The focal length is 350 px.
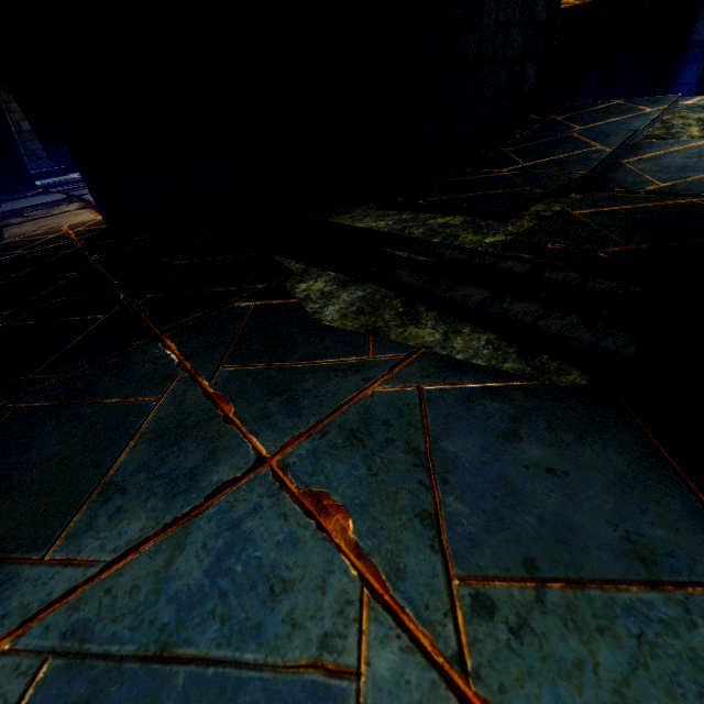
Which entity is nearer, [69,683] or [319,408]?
[69,683]

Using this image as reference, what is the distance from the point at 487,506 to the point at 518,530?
0.26ft

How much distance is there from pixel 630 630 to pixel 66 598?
1160 mm

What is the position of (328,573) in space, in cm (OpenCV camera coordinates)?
(-5, 49, 78)

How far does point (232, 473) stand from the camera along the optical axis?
3.35ft

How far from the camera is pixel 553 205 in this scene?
2.22 m

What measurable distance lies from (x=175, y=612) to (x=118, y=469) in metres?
0.52

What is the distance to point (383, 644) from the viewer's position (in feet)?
2.19

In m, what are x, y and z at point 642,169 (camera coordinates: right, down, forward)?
(2.30, -1.44, 2.79)

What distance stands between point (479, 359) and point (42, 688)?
4.51 ft

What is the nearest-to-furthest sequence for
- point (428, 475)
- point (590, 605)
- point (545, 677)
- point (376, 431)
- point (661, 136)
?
1. point (545, 677)
2. point (590, 605)
3. point (428, 475)
4. point (376, 431)
5. point (661, 136)

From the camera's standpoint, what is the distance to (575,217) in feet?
6.30

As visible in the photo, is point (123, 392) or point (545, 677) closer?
point (545, 677)

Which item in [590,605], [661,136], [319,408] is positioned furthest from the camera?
[661,136]

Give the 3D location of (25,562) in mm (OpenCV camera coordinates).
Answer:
(-817, 527, 881)

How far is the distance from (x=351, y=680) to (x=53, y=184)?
14.8 metres

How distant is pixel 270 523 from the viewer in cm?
89

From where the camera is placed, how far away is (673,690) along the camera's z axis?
563mm

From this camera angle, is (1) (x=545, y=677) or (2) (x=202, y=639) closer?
(1) (x=545, y=677)

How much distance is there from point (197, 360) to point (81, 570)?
851 mm

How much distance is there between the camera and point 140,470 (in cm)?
108

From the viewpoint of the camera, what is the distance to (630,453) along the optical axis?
91cm

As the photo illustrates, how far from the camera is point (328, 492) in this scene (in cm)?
93
